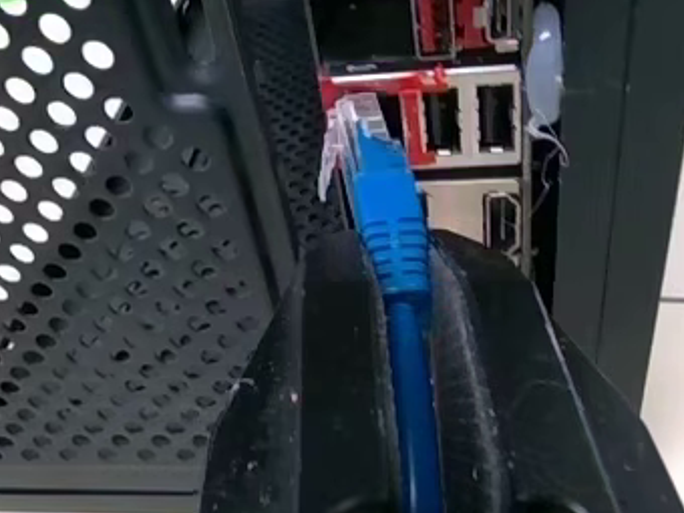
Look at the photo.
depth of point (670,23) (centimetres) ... 11.5
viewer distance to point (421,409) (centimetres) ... 7.8
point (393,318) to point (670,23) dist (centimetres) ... 6.7
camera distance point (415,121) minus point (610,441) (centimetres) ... 6.9
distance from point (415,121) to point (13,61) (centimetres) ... 6.7
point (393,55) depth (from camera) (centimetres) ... 12.8
